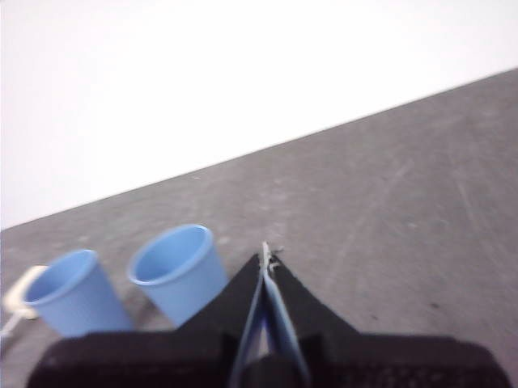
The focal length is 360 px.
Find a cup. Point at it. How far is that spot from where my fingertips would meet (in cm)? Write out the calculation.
Where the fingertips would meet: pixel (265, 263), depth: about 13.4 cm
Cup: pixel (175, 283), depth: about 31.5 cm
Forward = object depth - fingertip depth = 31.5 - 13.4 = 18.1 cm
Right of the fingertips: about -7.8 cm
Down from the fingertips: about 5.2 cm
Total distance = sqrt(forward^2 + right^2 + down^2) = sqrt(18.1^2 + (-7.8)^2 + 5.2^2) = 20.4 cm
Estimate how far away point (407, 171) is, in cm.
52.0
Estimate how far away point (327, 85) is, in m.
0.74
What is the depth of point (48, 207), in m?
0.96
